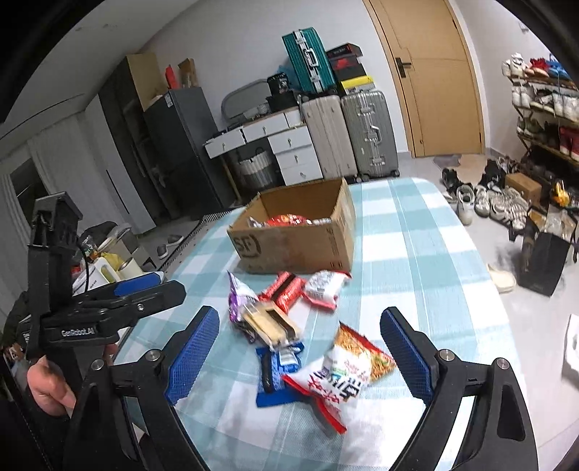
* **z offset the brown cardboard box at pixel (297, 246) from the beige bar at pixel (271, 322):** 9.5 centimeters
* **the purple packet at pixel (239, 294) distance from viewpoint:** 32.3 centimeters
* **the white-and-red packet at pixel (337, 384) / the blue packet at pixel (279, 373) distance:** 8.4 centimeters
* **depth of the blue packet at pixel (279, 373):** 24.4 centimeters
* **the white-and-red packet at pixel (337, 384) camera distance:** 19.1 centimeters
* **the orange packet at pixel (366, 348) depth (from camera):** 22.3 centimeters
* **depth reading for the surface at (211, 84):** 196.0 centimeters
* **depth of the surface at (414, 199):** 52.0 centimeters
